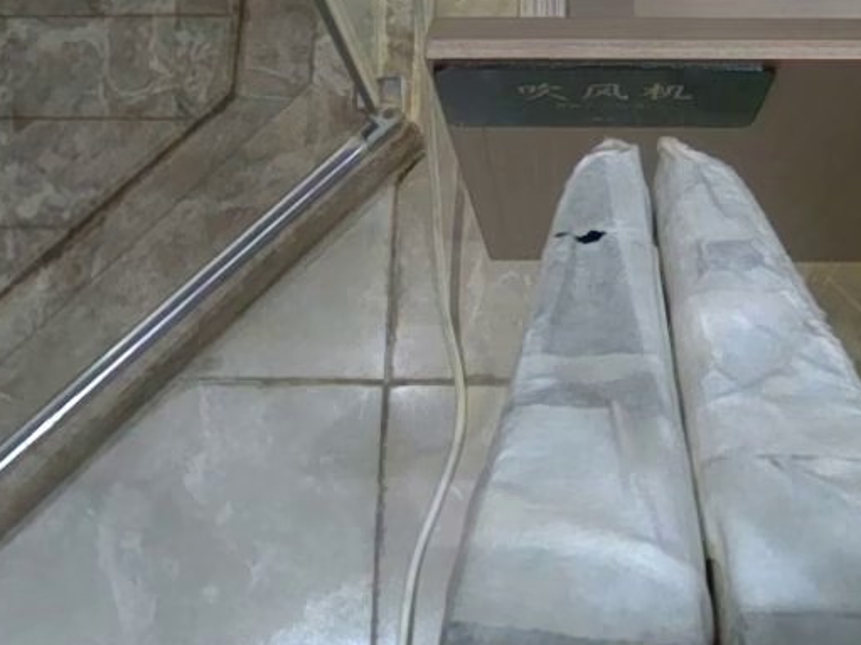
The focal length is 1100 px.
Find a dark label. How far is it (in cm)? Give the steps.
Location: (516, 93)
Edge pixels: (438, 95), (765, 95)
Span in pixels = 765 − 438 = 327 px
True span ≈ 9.2 cm
Distance from the camera = focal length × true span / span in pixels = 1100 × 9.2 / 327 = 30.9 cm
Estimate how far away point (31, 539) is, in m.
0.656
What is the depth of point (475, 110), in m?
0.315
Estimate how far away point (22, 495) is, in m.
0.655
